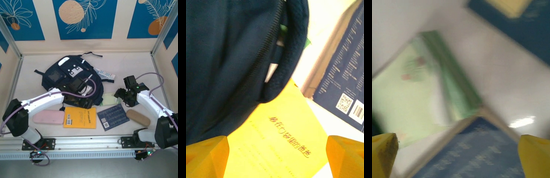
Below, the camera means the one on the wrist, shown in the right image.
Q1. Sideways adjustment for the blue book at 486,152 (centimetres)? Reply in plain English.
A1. Centering the tool tip on the blue book at 486,152 calls for a sideways translation of 3.1 cm to the right.

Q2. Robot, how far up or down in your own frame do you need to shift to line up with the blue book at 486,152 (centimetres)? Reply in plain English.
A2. In the eye-in-hand camera, the up/down gap between the gripper's aim and the blue book at 486,152 is 5.9 cm down.

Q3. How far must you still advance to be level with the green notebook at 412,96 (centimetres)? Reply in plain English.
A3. The approach-axis offset between the TCP and the green notebook at 412,96 is 6.9 cm.

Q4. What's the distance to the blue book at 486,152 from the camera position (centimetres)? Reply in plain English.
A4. The blue book at 486,152 sits 15.6 cm from the camera.

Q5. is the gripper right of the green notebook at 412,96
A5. yes

